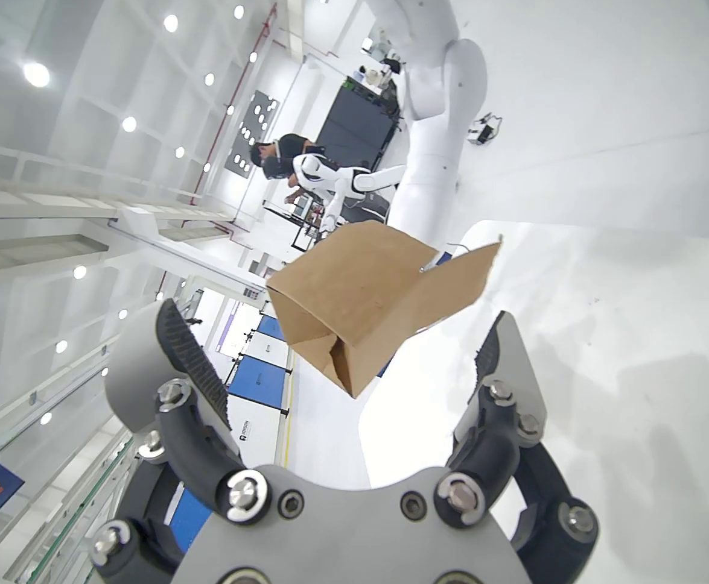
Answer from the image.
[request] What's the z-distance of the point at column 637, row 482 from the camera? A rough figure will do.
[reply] 23cm
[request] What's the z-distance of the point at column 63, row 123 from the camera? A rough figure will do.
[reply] 502cm
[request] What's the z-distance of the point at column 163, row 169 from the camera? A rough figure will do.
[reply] 799cm
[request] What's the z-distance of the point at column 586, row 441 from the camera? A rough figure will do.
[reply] 28cm
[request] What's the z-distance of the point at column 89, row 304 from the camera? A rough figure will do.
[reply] 653cm
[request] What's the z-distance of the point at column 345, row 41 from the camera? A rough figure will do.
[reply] 847cm
